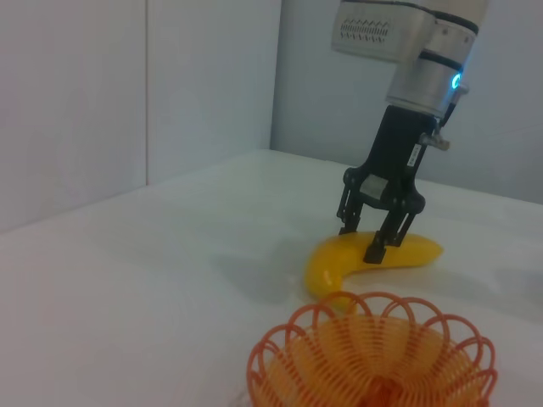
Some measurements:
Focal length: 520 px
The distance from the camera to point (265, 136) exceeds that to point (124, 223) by 422 mm.
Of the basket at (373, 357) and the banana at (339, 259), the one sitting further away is the banana.
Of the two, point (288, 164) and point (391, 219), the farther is point (288, 164).
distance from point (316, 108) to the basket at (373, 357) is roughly 704 mm
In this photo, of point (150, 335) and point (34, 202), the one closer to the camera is point (150, 335).
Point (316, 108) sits 986 mm from the camera.
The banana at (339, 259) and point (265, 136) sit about 548 mm from each other.
